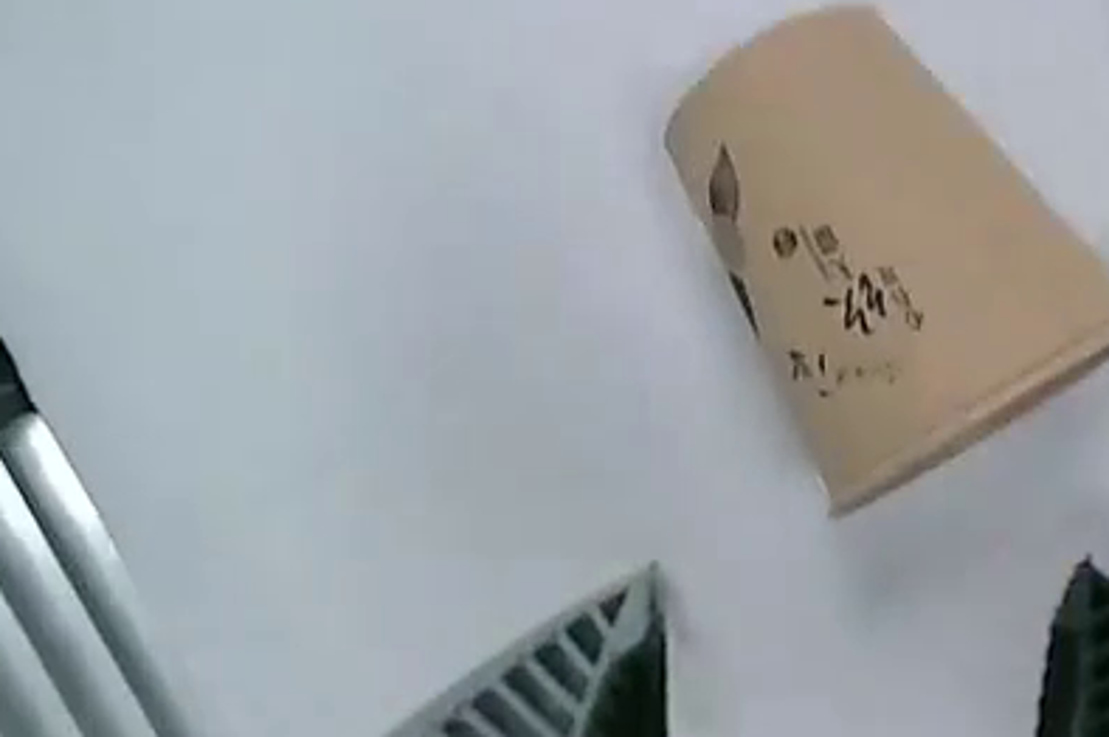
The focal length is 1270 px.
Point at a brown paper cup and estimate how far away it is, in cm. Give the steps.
Pixel: (919, 296)
Endpoints: (745, 313), (1002, 155)
Apparent size = √((1002 − 745)² + (313 − 155)²) = 302 px
Physical size ≈ 5.7 cm
Depth = focal length × physical size ÷ apparent size = 1270 × 5.7 ÷ 302 = 24.0 cm
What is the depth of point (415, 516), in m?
0.355
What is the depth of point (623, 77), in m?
0.292
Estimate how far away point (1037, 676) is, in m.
0.288
